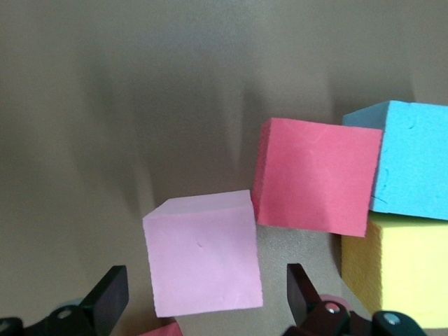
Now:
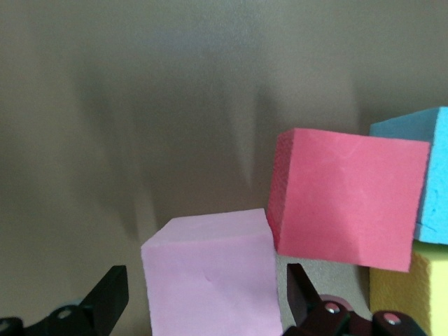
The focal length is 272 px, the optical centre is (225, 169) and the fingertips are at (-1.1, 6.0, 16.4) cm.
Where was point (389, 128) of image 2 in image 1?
[356, 118]
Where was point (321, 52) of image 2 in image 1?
[300, 51]
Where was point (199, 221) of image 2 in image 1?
[192, 200]
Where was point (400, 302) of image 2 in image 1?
[362, 265]
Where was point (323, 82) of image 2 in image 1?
[302, 78]
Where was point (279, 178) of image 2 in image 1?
[261, 161]
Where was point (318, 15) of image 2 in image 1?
[298, 17]
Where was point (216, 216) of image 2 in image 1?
[208, 196]
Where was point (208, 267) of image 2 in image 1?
[200, 235]
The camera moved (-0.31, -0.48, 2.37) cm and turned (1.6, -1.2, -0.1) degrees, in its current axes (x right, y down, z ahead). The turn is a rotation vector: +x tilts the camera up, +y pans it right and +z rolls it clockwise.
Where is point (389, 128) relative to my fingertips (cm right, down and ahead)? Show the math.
Match in image 1: (356, 118)
Lens distortion: small
With the camera's turn undone = (356, 118) rotated by (-1.6, 1.2, 0.1) degrees = (363, 126)
Shift in x = 363 - 389 = -26 px
Pixels from centre = 363 - 225 = 138 px
Depth = (focal length * move right - pixels from centre * move ahead) / shift = (272 * (-0.31) - 138 * 2.37) / (-26) = (-84.32 - 327.06) / (-26) = -411.38 / (-26) = 15.8 cm
Right of the camera = (x - centre x) * depth / focal length = (389 - 225) * 15.8 / 272 = 9.5 cm
Down from the camera = (y - centre y) * depth / focal length = (128 - 169) * 15.8 / 272 = -2.4 cm
Offset = (right, down, depth) - fingertips = (9.5, -2.4, 15.8) - (-1.1, 6.0, 16.4) = (10.6, -8.4, -0.6) cm
If I closed now, would that point be between the fingertips? no
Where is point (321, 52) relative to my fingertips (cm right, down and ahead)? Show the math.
Match in image 1: (300, 51)
Lens distortion: small
With the camera's turn undone = (300, 51) rotated by (-1.6, 1.2, 0.1) degrees = (305, 59)
Shift in x = 305 - 321 = -16 px
Pixels from centre = 305 - 225 = 80 px
Depth = (focal length * move right - pixels from centre * move ahead) / shift = (272 * (-0.31) - 80 * 2.37) / (-16) = (-84.32 - 189.6) / (-16) = -273.92 / (-16) = 17.1 cm
Right of the camera = (x - centre x) * depth / focal length = (321 - 225) * 17.1 / 272 = 6.0 cm
Down from the camera = (y - centre y) * depth / focal length = (52 - 169) * 17.1 / 272 = -7.4 cm
Offset = (right, down, depth) - fingertips = (6.0, -7.4, 17.1) - (-1.1, 6.0, 16.4) = (7.1, -13.4, 0.7) cm
If I closed now, would that point be between the fingertips? no
